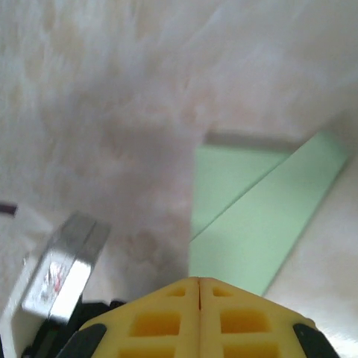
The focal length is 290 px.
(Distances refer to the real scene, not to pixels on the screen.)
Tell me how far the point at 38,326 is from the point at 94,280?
0.408 feet

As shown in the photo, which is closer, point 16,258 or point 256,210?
point 256,210

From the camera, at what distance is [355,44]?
116 mm

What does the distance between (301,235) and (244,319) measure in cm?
7.9

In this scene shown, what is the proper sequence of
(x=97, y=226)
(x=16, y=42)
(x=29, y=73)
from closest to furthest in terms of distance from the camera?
(x=97, y=226)
(x=29, y=73)
(x=16, y=42)

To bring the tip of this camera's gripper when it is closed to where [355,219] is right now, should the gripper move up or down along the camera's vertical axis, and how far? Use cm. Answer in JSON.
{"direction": "up", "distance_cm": 1.9}

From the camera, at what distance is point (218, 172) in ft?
0.56

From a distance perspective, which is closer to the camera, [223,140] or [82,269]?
[82,269]

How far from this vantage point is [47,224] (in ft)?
1.20

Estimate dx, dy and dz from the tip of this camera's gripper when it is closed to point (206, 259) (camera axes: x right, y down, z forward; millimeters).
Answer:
(11, 14, 89)

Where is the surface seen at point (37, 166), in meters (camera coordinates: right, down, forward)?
(-0.178, -0.015, 0.379)

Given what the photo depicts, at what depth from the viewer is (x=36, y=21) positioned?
13.96 inches

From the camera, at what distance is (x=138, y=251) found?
0.766ft

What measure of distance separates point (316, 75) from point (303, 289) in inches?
3.95

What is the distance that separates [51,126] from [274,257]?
29.2 cm

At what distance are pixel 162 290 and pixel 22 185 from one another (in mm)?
408

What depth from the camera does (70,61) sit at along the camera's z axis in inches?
11.75

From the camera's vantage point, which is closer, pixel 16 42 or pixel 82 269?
pixel 82 269

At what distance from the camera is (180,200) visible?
0.20 metres

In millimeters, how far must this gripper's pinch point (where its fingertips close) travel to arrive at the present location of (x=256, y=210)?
73

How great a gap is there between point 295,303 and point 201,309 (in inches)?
3.66

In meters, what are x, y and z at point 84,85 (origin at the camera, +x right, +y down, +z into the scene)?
(-0.088, -0.088, 0.280)

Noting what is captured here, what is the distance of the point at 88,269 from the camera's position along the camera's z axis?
14.0 cm

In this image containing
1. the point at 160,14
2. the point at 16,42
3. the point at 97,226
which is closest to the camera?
the point at 97,226

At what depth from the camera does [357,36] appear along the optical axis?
0.12 metres

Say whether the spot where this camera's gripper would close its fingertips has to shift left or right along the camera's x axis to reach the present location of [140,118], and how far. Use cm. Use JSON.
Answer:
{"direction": "left", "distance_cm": 3.5}

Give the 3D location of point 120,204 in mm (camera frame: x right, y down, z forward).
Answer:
(-49, 22, 248)
